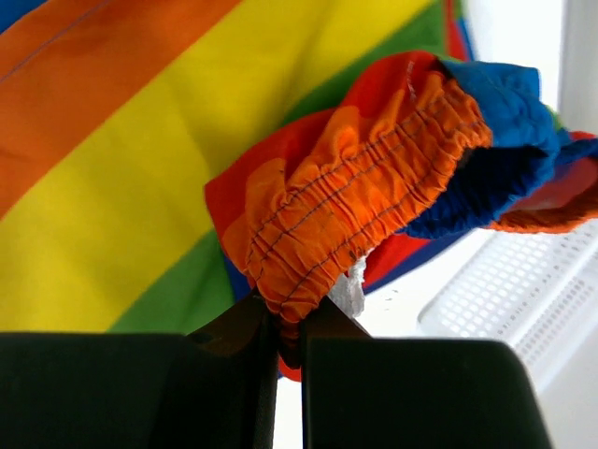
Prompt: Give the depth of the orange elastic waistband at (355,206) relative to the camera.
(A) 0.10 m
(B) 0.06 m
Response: (A) 0.10 m

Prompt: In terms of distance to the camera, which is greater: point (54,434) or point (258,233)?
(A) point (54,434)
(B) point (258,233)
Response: (B) point (258,233)

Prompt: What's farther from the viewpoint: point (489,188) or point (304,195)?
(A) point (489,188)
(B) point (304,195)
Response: (A) point (489,188)

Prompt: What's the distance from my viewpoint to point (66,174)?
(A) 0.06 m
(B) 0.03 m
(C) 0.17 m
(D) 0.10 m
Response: (C) 0.17 m

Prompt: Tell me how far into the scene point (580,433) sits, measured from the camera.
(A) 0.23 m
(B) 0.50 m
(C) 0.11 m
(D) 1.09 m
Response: (B) 0.50 m

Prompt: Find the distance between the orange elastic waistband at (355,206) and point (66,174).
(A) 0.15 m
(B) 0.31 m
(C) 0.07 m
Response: (A) 0.15 m

